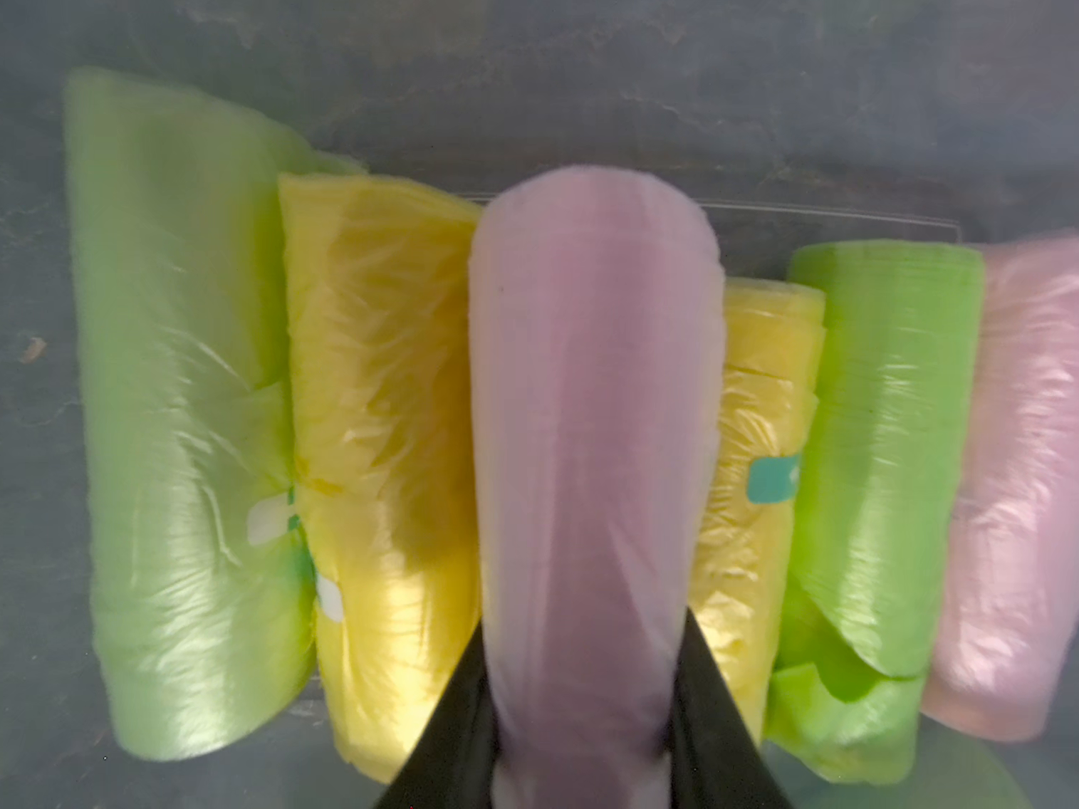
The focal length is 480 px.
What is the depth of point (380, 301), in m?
0.097
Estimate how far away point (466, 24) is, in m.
0.140
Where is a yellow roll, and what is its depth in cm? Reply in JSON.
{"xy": [380, 234], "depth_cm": 9.5}
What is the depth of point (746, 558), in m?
0.112
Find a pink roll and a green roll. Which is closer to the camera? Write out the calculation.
Pink roll: pixel (1068, 288), depth ≈ 12.5 cm
Green roll: pixel (176, 160), depth ≈ 9.3 cm
Depths: 9.3 < 12.5
Closer: green roll
